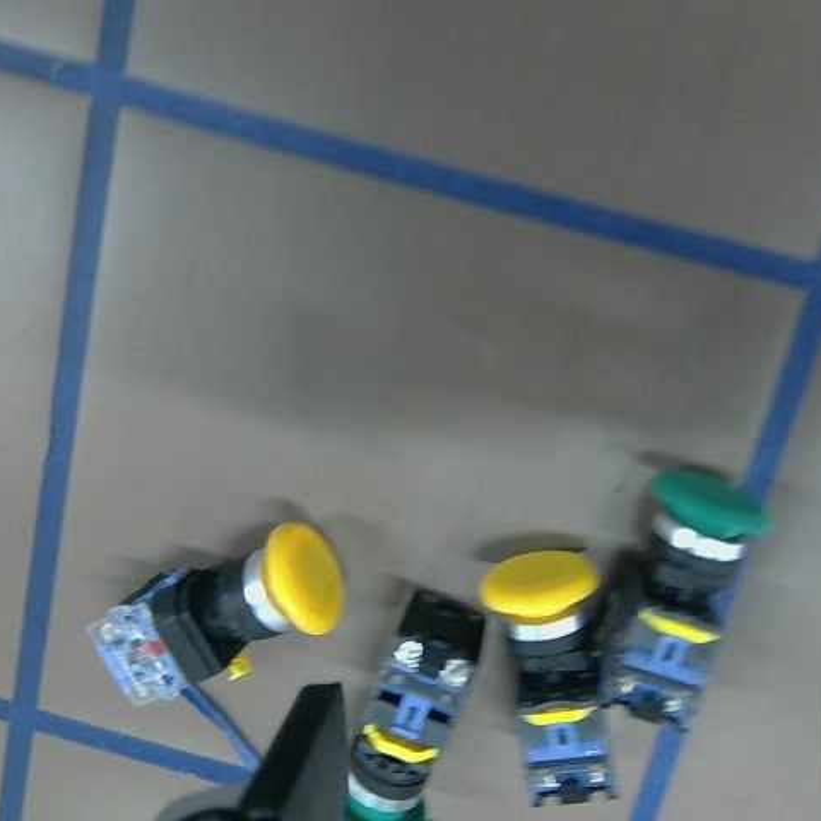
### Would tapping the green-capped button at [722, 512] from the left move it closer to the middle of the image?
(a) yes
(b) no
(b)

### Would pushing the yellow button at [303, 580] to the left, as seen from the camera, move it toward the green-capped button at [722, 512]?
(a) no
(b) yes
(a)

